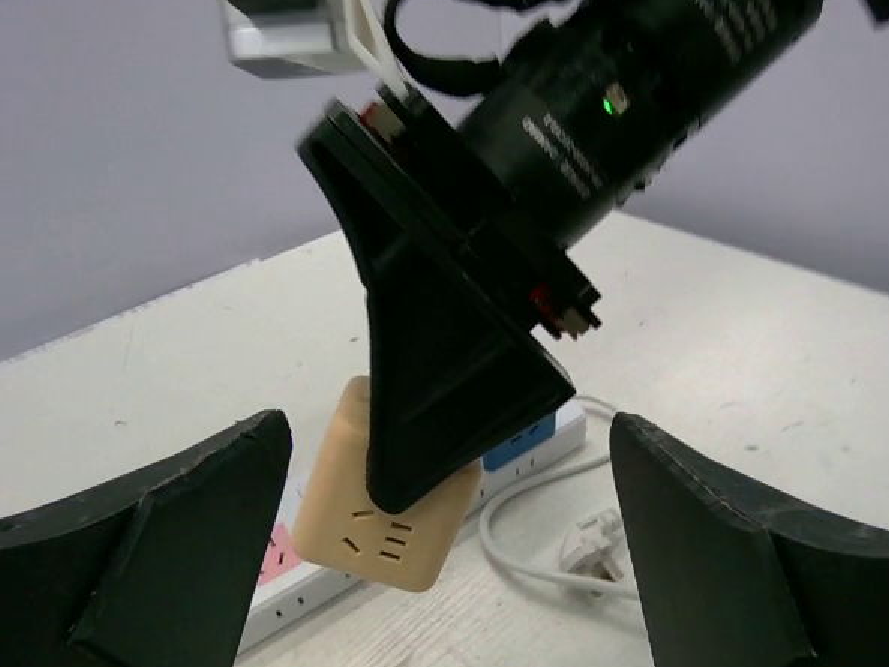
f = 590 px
TCP to the white power strip at pixel x=294, y=586 along tool axis: 0.025 metres
camera range to the tan cube plug at pixel x=345, y=534: 0.209 metres
the white power strip at pixel x=294, y=586 left/right of gripper: left
the tan cube plug at pixel x=345, y=534 lateral offset from jaws: left: 0.038 metres
